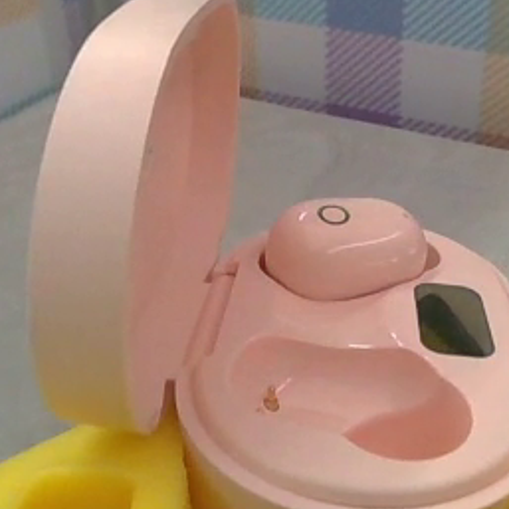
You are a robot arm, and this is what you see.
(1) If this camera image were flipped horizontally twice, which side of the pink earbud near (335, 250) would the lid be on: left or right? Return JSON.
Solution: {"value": "left"}
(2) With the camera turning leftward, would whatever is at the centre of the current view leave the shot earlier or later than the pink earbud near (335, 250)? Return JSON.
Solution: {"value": "later"}
